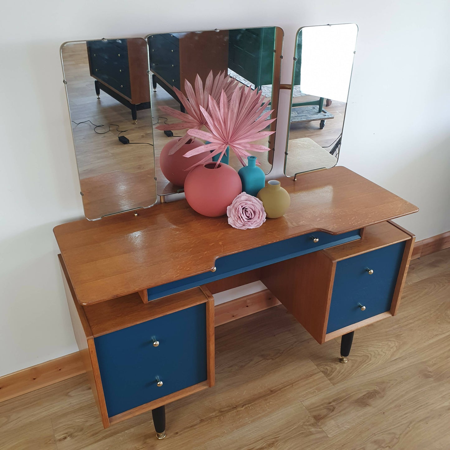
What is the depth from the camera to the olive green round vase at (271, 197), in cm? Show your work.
Edges: (266, 183), (282, 216)
Real span parallel to the image plane ≈ 11.5 cm
Span in the image = √((282 − 266)² + (216 − 183)²) = 37 px
Focal length ≈ 450 px
Distance = focal length × real span ÷ span in the image = 450 × 11.5 ÷ 37 = 139.9 cm
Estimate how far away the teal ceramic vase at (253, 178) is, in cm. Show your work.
Edges: (247, 157), (256, 195)
Real span parallel to the image plane ≈ 12.9 cm
Span in the image = √((256 − 247)² + (195 − 157)²) = 39 px
Distance = focal length × real span ÷ span in the image = 450 × 12.9 ÷ 39 = 148.8 cm
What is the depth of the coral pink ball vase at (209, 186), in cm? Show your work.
Edges: (183, 189), (241, 189)
Real span parallel to the image plane ≈ 18.0 cm
Span in the image = 241 − 183 = 58 px
Distance = focal length × real span ÷ span in the image = 450 × 18.0 ÷ 58 = 139.7 cm
